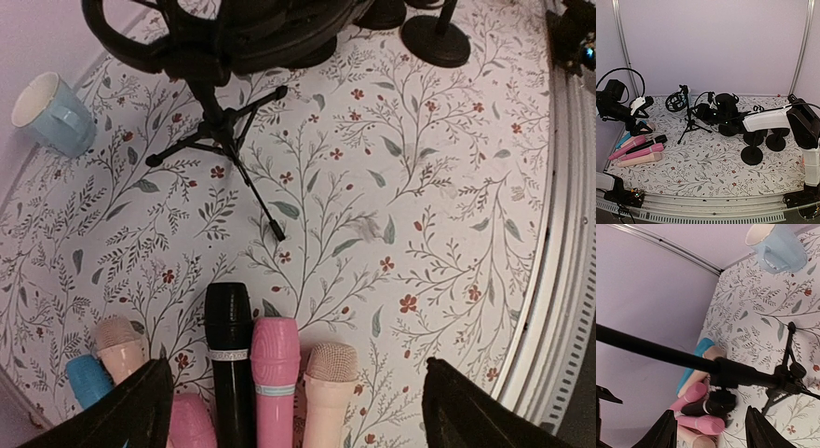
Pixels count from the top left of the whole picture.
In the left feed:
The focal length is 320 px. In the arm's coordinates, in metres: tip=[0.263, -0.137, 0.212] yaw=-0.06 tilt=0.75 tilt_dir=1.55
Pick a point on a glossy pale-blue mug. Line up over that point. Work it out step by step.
Glossy pale-blue mug: pixel (52, 112)
Where the gripper would land: (305, 337)
Gap right in the image ≈ -0.285 m
Gap up in the image ≈ 0.223 m
Image right, in the arm's axes = (cos(yaw), sin(yaw)) = (cos(-0.06), sin(-0.06)) = (0.998, -0.060)
Image up, in the arm's axes = (-sin(yaw), cos(yaw)) = (0.060, 0.998)
Move = gap right · image right + gap up · image up = -0.285 · (0.998, -0.060) + 0.223 · (0.060, 0.998) = (-0.271, 0.240) m
Target = tip + move = (0.263, -0.137) + (-0.271, 0.240) = (-0.008, 0.103) m
Length of the move = √((-0.271)² + 0.240²) = 0.362 m
Lined up before moving (within 0.02 m)? 0.362 ≥ 0.02, so no
